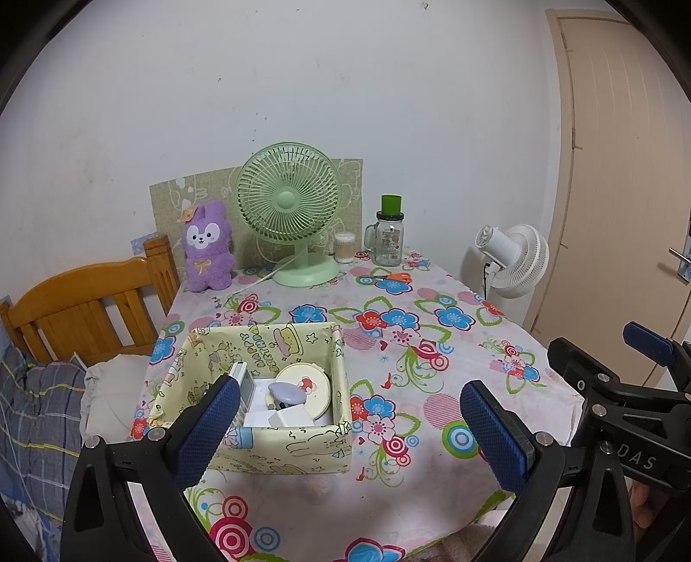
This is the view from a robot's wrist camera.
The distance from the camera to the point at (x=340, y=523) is 7.7 inches.
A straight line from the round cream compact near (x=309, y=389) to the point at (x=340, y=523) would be 6.3 inches long.
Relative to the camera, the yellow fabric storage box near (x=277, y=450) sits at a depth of 7.7 inches.
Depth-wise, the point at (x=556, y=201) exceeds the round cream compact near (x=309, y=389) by 25.8 inches.
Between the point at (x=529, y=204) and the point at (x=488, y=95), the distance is 21.4 inches.
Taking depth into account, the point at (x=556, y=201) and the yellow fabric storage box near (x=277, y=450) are 58.3 inches apart.
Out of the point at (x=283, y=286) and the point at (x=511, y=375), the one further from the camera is the point at (x=283, y=286).
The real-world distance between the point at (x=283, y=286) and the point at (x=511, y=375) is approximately 20.0 inches.
